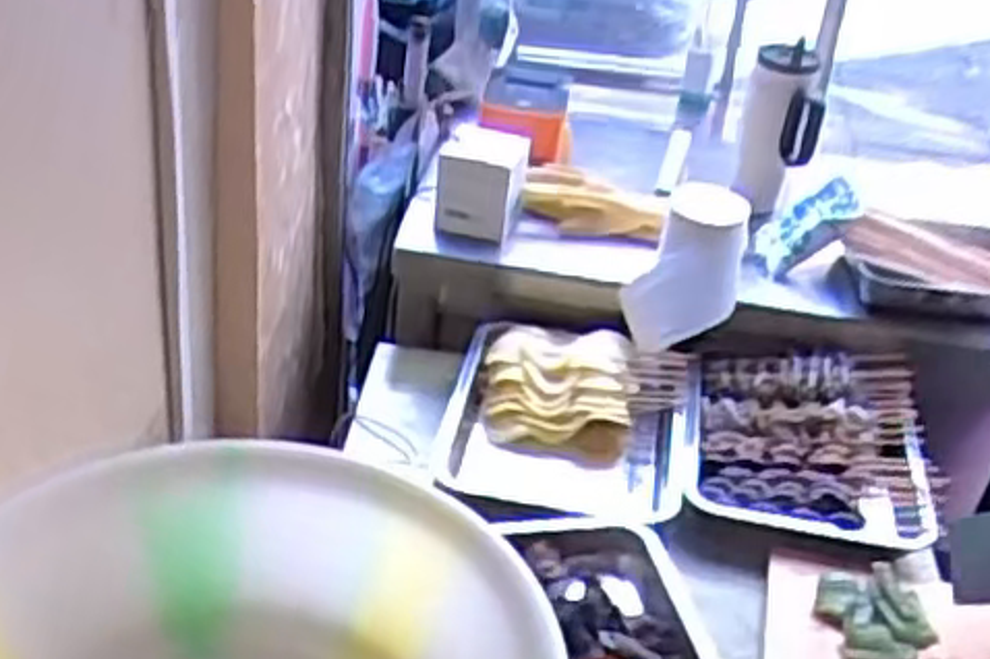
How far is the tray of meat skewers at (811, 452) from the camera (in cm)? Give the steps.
Edge pixels: (685, 488), (932, 487)
Actual size ≈ 28.1 cm
Size in the image = √((932 - 685)² + (488 - 487)²) = 247 px
Focal length ≈ 1240 px
Depth = focal length · actual size / size in the image = 1240 · 28.1 / 247 = 141.1 cm
